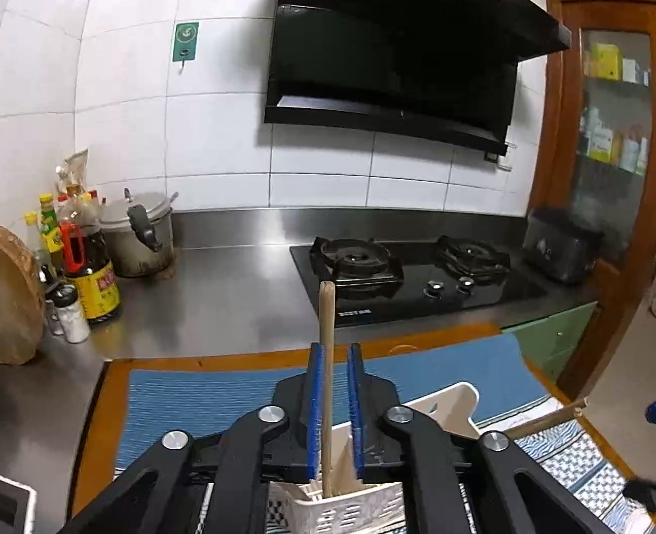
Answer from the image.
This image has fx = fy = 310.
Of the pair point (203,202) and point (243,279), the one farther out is point (203,202).
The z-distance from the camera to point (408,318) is 678 mm.
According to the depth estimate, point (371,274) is 809 mm from the camera.
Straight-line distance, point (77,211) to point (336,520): 665 mm.
